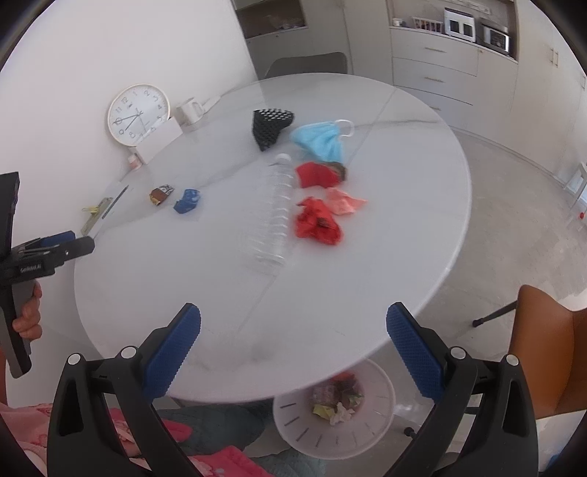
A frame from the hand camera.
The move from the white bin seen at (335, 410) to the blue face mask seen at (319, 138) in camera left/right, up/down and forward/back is 8 cm to the left, 68 cm up and 14 cm back.
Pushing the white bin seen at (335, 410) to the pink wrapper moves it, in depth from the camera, closer
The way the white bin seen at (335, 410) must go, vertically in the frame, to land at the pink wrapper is up.
